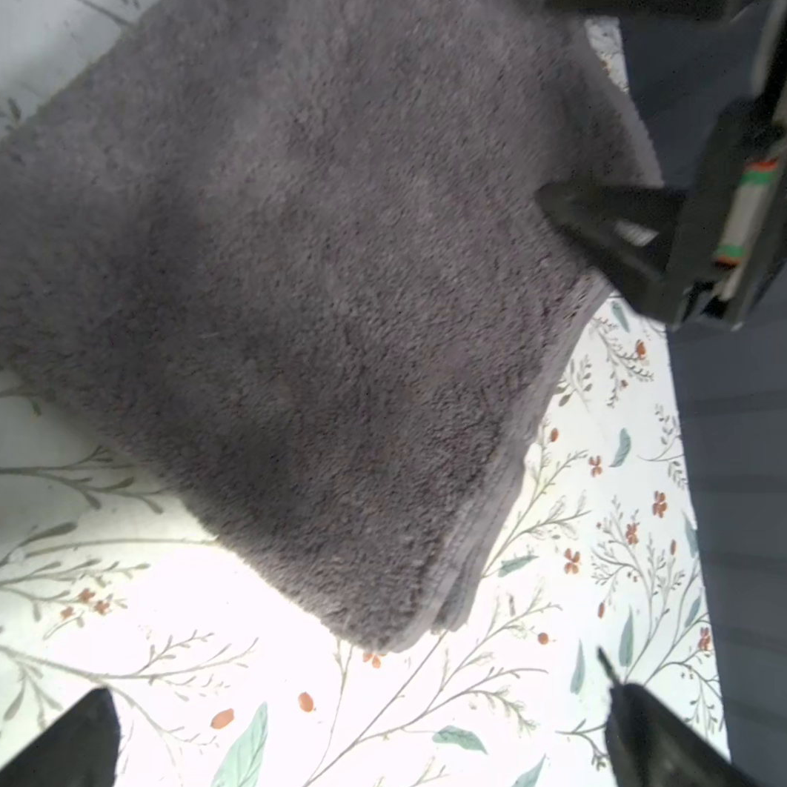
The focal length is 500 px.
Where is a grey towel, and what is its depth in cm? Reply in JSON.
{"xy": [256, 251], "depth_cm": 16.6}
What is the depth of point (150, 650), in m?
0.160
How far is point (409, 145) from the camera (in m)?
0.192
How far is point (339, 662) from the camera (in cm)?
19.4
